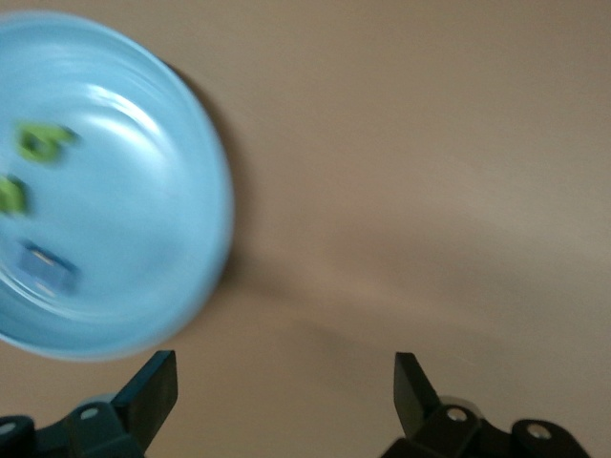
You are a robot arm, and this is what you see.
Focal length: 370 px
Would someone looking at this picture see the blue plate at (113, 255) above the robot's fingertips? Yes.
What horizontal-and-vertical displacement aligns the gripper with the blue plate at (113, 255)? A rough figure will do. Left: 12 centimeters, then up: 4 centimeters.
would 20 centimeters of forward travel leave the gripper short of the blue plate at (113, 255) No.
